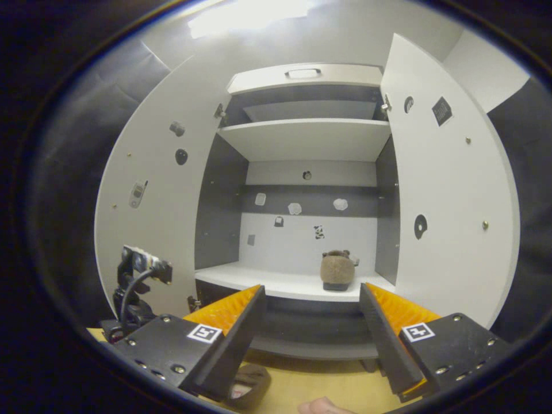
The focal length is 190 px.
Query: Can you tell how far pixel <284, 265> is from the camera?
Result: 62.6 centimeters.
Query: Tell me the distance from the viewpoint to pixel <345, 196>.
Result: 60.7 centimeters.
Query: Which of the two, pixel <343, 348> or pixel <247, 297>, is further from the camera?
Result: Pixel <343, 348>.
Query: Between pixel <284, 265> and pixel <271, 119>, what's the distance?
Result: 62.9 centimeters.
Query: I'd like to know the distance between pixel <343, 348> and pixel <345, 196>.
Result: 54.4 centimeters.
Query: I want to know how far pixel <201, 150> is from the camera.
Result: 43.6 centimeters.
